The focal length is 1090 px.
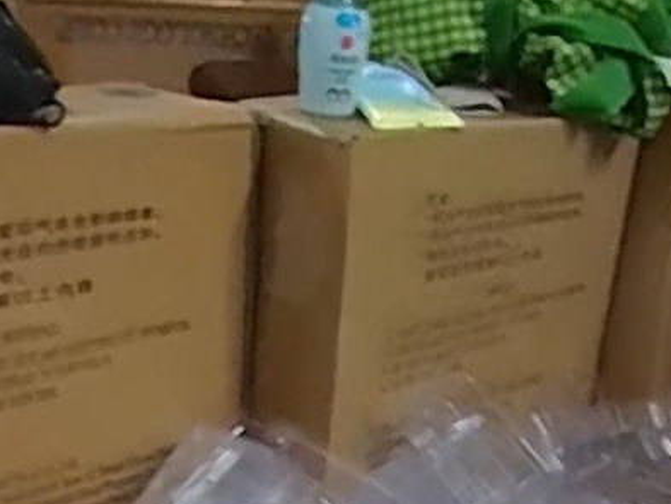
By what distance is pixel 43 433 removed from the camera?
1.887 ft

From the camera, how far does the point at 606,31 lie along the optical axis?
27.40 inches

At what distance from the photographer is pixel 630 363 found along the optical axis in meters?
0.797

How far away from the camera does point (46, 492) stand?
1.919 ft

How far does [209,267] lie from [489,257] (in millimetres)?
182

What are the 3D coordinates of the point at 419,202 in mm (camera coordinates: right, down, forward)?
(48, -28, 626)

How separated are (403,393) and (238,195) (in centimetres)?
15.9

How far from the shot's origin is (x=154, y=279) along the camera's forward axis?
0.599 m

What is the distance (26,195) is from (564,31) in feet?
1.168

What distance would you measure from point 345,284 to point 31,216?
171 millimetres

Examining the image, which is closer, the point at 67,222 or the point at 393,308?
the point at 67,222

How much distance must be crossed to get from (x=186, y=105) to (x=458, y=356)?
0.763 ft

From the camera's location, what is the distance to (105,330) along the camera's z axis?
1.926 ft

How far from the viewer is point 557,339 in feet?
2.533

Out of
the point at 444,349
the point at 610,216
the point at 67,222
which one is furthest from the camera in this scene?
the point at 610,216

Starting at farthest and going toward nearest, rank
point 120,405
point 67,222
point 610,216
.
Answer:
point 610,216
point 120,405
point 67,222

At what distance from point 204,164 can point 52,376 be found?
5.47 inches

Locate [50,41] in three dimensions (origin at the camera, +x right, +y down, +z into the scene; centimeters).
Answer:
(-19.3, -14.2, 74.7)

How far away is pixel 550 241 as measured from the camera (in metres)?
0.730

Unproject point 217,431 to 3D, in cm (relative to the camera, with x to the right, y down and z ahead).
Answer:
(-6.7, 10.3, 62.4)

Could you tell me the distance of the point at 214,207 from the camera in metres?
0.608

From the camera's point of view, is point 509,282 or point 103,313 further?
point 509,282
